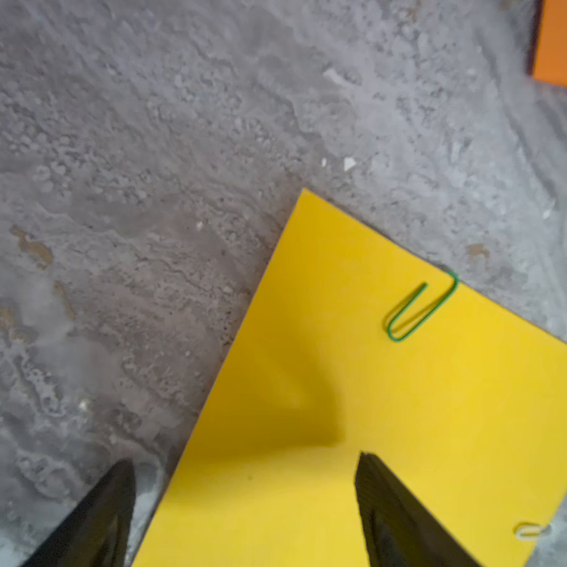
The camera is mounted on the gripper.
[request] The gripper must shift which way to line up with the green paperclip at column 398, row 339, left or right?
[reply] Right
[request] What translation, sideways and vertical only, points the jaws at the yellow document at column 483, row 408?
[reply] Right 82 mm, up 4 mm
[request] Looking down the gripper's axis, how far ahead of the tips is the yellow document at column 483, row 408?
[reply] 18 mm
[request] What's the approach-axis offset to the green paperclip at column 398, row 339 from the fingertips?
[reply] 21 mm
[request] In the gripper's frame, what's the up/down move from the current aim to the green paperclip at column 398, row 339?
[reply] Up 29 mm
